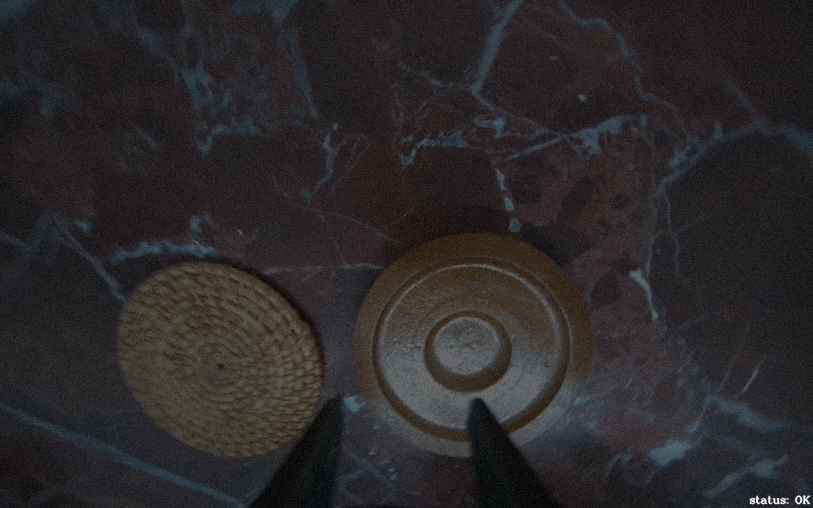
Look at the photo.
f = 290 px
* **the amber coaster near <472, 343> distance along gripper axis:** 4.2 cm
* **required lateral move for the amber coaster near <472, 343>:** right
